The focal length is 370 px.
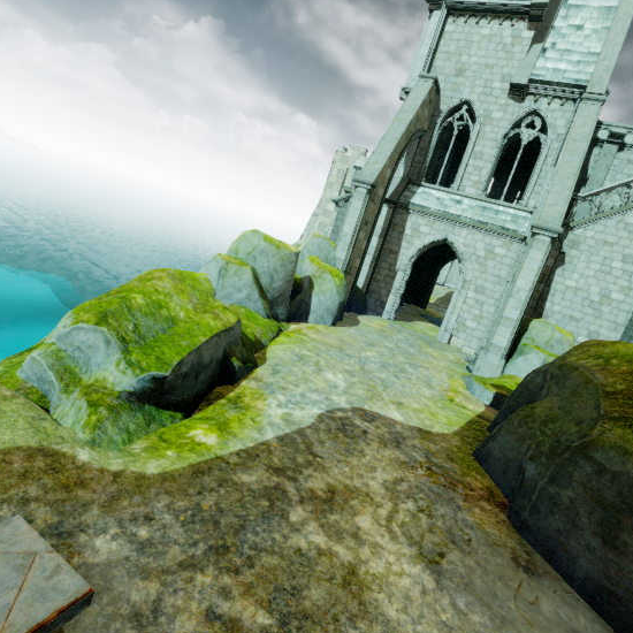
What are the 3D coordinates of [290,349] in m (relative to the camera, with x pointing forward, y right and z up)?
(10.21, -0.70, -0.88)

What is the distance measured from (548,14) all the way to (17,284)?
39.5 metres

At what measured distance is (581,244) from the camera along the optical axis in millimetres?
16410

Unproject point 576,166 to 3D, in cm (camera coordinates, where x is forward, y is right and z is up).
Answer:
(1308, 962, 557)

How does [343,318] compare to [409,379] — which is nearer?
[409,379]

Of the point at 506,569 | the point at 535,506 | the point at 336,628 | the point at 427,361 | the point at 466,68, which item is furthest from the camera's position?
the point at 466,68

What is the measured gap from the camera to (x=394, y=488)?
561 centimetres

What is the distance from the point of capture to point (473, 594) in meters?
4.21

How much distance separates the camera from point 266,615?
3352mm

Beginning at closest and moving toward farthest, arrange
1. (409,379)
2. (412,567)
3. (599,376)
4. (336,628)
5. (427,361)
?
(336,628)
(412,567)
(599,376)
(409,379)
(427,361)

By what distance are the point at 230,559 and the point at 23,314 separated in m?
31.3

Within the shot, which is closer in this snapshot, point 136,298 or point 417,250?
point 136,298

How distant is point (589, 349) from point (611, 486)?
3.77m

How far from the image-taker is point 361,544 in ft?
14.4

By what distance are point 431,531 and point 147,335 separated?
506cm

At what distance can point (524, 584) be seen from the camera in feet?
15.0

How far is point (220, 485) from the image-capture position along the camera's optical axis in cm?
464

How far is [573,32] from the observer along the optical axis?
16083 mm

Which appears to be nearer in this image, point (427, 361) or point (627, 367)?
point (627, 367)

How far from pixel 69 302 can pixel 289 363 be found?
39.5 m

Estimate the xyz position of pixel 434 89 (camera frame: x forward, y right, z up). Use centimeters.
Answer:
(1709, 570, 1099)

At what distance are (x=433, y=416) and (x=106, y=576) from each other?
710 centimetres

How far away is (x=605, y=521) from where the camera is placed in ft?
15.8
